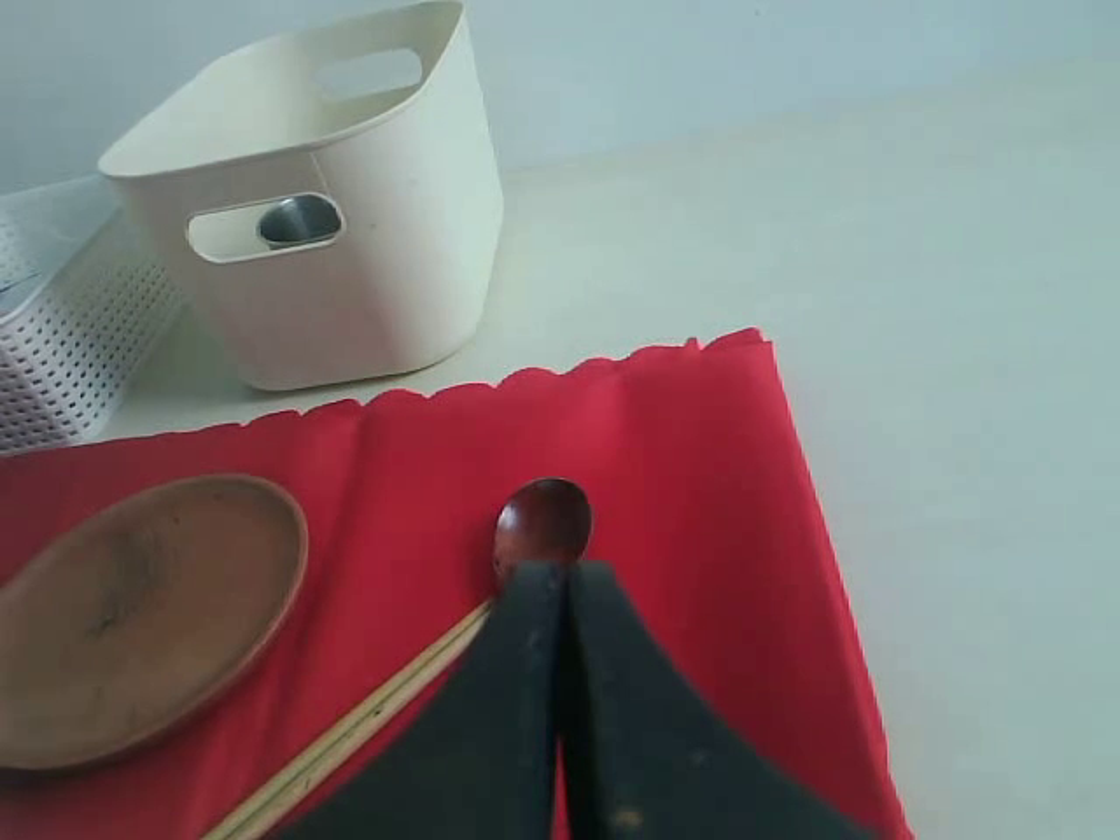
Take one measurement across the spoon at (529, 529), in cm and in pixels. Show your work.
True span ≈ 4.2 cm
Edges: (494, 540), (591, 510)
Apparent span = √((591 − 494)² + (540 − 510)²) = 102 px
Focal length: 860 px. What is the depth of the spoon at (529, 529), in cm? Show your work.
Distance = focal length × true span ÷ apparent span = 860 × 4.2 ÷ 102 = 35.4 cm
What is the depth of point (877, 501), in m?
0.342
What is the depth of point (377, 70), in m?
0.629
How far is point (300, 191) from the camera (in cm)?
40.9
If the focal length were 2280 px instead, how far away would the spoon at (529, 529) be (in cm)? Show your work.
Distance = focal length × true span ÷ apparent span = 2280 × 4.2 ÷ 102 = 93.9 cm
